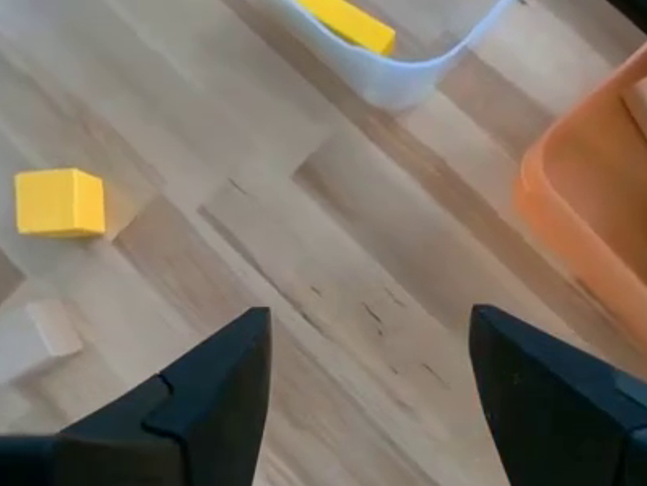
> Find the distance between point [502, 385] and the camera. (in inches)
3.5
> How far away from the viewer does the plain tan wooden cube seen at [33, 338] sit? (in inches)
9.6
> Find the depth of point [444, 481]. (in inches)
10.2
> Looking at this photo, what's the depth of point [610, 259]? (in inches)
8.0
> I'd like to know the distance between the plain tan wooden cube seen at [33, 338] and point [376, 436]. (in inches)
6.8
